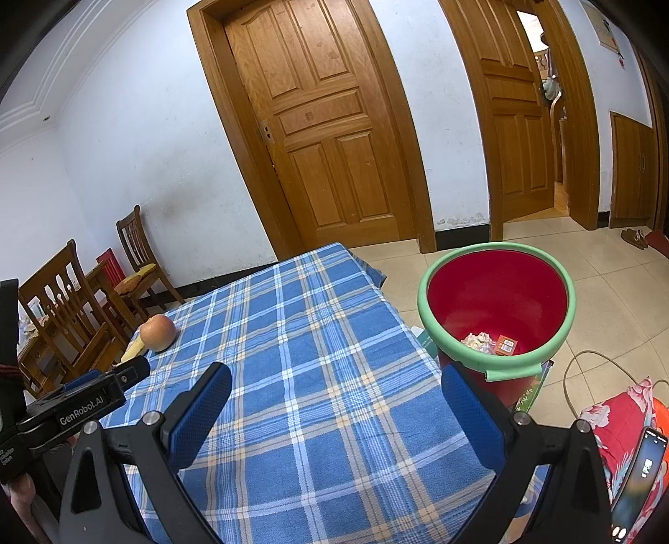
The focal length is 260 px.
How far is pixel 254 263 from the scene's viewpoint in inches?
65.64

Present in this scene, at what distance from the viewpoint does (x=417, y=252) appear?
147.4cm

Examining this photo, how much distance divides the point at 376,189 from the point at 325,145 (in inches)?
16.25

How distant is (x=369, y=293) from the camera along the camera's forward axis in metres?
0.367

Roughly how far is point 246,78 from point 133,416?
5.789ft

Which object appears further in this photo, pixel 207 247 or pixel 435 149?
pixel 207 247

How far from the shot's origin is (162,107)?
102.5 centimetres

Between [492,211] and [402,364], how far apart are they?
1.362 meters

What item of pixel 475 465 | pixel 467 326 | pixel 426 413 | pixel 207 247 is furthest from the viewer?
pixel 207 247

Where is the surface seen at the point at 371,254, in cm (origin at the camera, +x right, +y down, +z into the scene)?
(23.4, -23.3, 160.1)

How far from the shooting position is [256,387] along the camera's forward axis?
0.281 meters

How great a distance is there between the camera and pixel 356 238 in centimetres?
169.4

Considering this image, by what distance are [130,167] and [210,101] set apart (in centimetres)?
85.3

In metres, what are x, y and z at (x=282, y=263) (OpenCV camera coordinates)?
(-0.112, -0.060, 0.544)

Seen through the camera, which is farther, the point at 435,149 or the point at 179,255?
the point at 179,255

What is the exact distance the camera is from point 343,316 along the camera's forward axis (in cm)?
34.1

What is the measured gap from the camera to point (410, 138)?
3.495 ft

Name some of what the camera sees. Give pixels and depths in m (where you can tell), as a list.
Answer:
- phone [638,472]
- cloth [301,342]: 0.323 m
- small orange box [507,344]: 0.434 m
